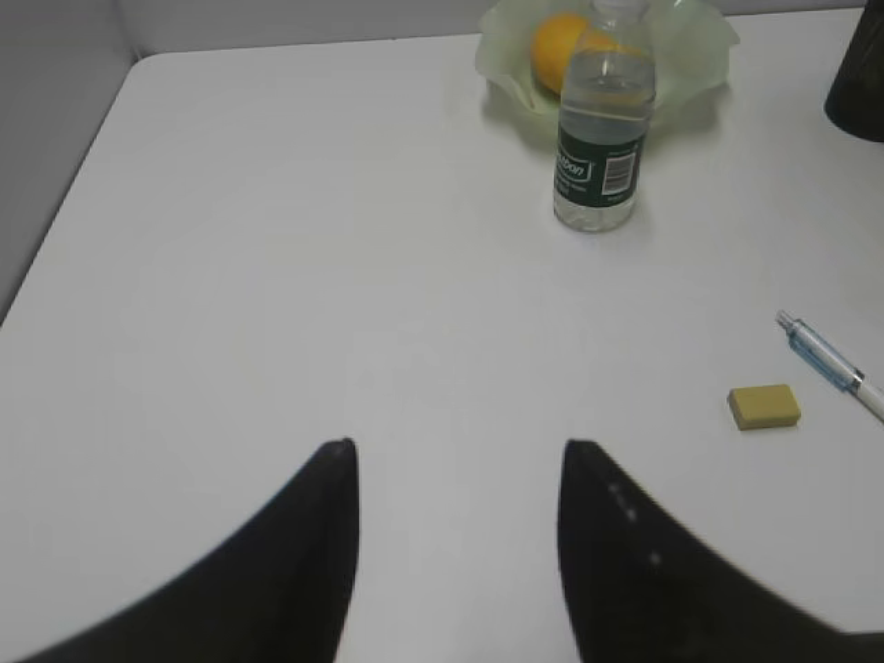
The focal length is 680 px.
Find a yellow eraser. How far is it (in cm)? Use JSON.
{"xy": [768, 406], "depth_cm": 37.9}
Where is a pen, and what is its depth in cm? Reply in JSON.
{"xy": [805, 341], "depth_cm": 40.9}
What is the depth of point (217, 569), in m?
0.078
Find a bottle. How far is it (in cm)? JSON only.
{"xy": [605, 109], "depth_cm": 41.9}
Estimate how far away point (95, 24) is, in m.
0.608
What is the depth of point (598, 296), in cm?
45.0
